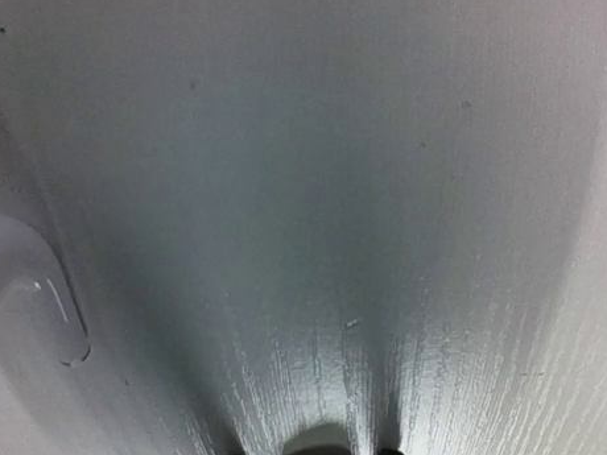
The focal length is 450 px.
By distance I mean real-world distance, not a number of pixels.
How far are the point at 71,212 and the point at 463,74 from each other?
0.056m

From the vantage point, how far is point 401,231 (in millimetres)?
62

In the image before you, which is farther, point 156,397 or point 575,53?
point 156,397

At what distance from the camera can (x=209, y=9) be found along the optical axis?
47 millimetres

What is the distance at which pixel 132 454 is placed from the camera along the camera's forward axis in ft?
0.299

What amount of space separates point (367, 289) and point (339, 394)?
25 mm

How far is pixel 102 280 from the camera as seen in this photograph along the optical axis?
0.217 ft

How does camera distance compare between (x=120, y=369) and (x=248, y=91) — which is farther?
(x=120, y=369)

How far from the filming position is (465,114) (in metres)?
0.053

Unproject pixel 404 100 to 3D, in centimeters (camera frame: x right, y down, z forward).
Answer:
(1.2, -1.5, 5.3)

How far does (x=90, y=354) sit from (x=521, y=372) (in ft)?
0.266

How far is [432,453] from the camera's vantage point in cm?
9.0

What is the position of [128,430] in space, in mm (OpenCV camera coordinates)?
(-38, 43, 86)

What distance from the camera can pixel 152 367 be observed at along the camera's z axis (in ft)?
0.249

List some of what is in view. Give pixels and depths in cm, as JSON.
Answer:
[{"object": "white earbud", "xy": [11, 277], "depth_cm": 6.6}]

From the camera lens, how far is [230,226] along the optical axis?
0.202ft

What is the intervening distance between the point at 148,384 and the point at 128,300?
21 millimetres
